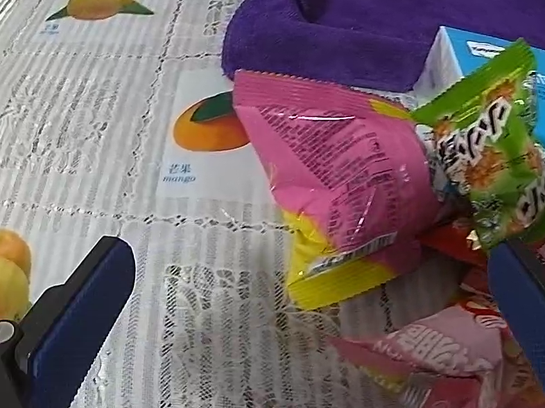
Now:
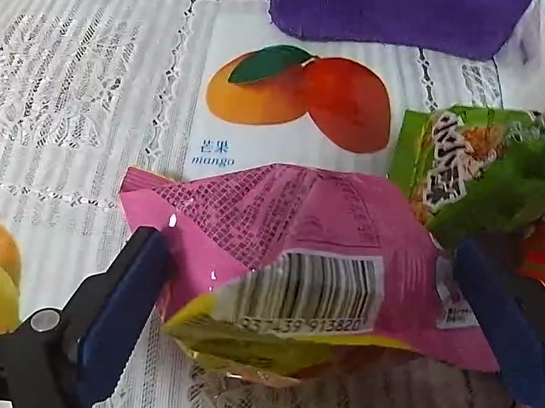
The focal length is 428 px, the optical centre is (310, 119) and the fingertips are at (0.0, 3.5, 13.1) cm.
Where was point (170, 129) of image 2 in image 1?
[146, 157]
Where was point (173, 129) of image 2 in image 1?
[148, 157]
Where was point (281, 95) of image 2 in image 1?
[232, 129]
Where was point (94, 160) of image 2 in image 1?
[88, 182]
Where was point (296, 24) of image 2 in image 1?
[243, 74]
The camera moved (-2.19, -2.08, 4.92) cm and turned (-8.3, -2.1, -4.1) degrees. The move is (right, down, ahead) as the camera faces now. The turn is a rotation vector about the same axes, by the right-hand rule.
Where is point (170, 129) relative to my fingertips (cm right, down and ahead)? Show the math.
In image 1: (146, 157)
Lens distortion: small
Corrected for the turn = (146, 157) rotated by (8.3, 2.1, 4.1) degrees = (164, 84)
Shift in y = 84 − 129 = -45 px
Pixels from centre = 84 − 119 = -35 px
Depth = (focal length × move down − pixels from centre × move ahead) / shift = (428 × (-2.08) − (-35) × 4.92) / (-45) = (-890.24 − (-172.2)) / (-45) = -718.04 / (-45) = 16.0 cm
Right of the camera ≈ -5.5 cm
Down from the camera ≈ 0.4 cm
From the fingertips = (right, down, depth) − fingertips = (-5.5, 0.4, 16.0) − (0.0, 3.5, 13.1) = (-5.5, -3.1, 2.9) cm
Between the fingers? no
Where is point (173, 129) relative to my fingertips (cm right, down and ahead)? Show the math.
In image 1: (148, 157)
Lens distortion: small
Corrected for the turn = (148, 157) rotated by (8.3, 2.1, 4.1) degrees = (166, 84)
Shift in y = 84 − 129 = -45 px
Pixels from centre = 84 − 119 = -35 px
Depth = (focal length × move down − pixels from centre × move ahead) / shift = (428 × (-2.08) − (-35) × 4.92) / (-45) = (-890.24 − (-172.2)) / (-45) = -718.04 / (-45) = 16.0 cm
Right of the camera ≈ -5.3 cm
Down from the camera ≈ 0.4 cm
From the fingertips = (right, down, depth) − fingertips = (-5.3, 0.4, 16.0) − (0.0, 3.5, 13.1) = (-5.3, -3.1, 2.9) cm
Between the fingers? no
